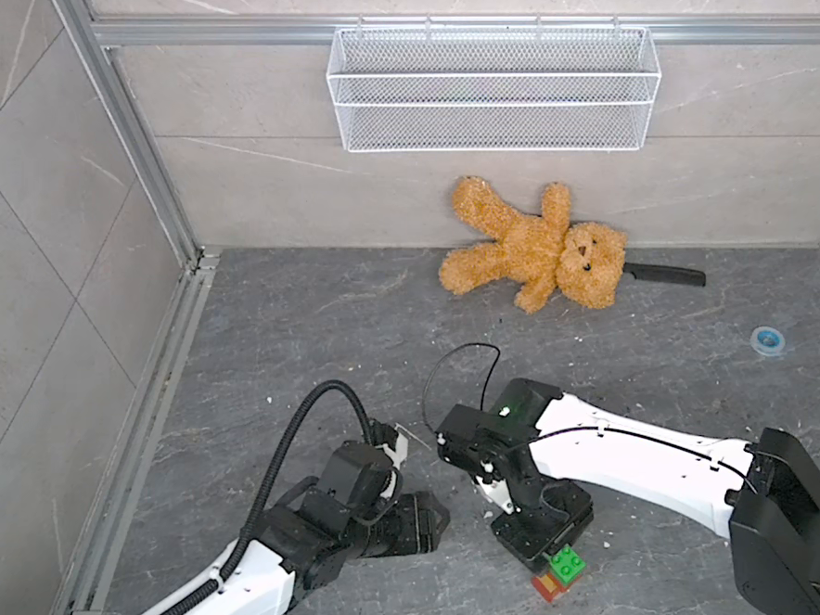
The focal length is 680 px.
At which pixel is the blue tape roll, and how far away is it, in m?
(766, 340), 1.101 m
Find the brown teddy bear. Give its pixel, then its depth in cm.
(548, 257), 113.6 cm
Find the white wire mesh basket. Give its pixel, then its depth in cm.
(611, 92), 90.7 cm
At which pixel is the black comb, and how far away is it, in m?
(693, 276), 1.199 m
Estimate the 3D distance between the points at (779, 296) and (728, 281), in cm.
8.9
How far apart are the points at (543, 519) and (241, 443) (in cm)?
50.3
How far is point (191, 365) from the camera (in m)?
1.079
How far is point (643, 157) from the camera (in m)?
1.133
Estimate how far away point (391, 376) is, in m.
1.062
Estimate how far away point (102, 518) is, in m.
0.965
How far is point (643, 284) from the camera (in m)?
1.188
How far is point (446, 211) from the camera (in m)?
1.177
